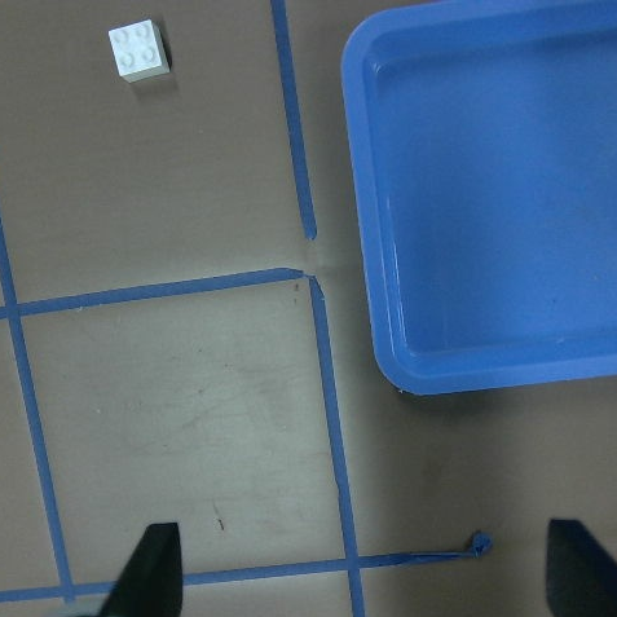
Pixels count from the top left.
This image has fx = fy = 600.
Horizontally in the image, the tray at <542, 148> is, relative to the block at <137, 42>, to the right.
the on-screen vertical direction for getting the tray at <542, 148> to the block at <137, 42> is up
